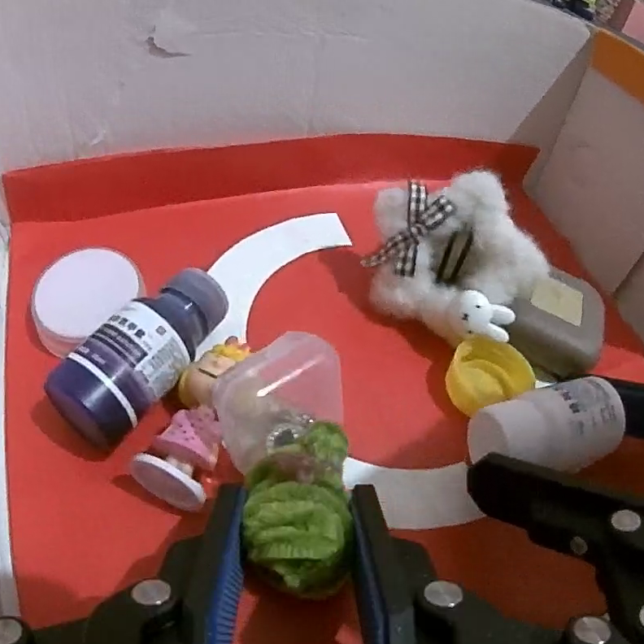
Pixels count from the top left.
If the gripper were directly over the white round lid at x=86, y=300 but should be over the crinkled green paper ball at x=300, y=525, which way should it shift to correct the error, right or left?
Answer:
right
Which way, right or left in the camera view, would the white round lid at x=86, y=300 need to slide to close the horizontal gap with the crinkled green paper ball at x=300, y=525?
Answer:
right
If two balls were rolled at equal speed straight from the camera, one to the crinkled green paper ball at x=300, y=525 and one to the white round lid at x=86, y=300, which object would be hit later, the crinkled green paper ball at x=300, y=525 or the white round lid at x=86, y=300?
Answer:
the white round lid
